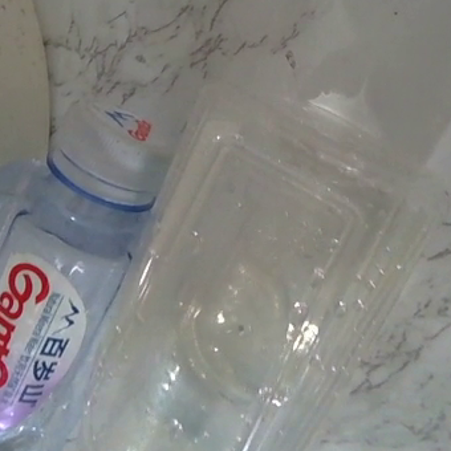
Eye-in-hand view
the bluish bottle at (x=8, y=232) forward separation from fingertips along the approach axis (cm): 4.5
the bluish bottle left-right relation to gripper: left
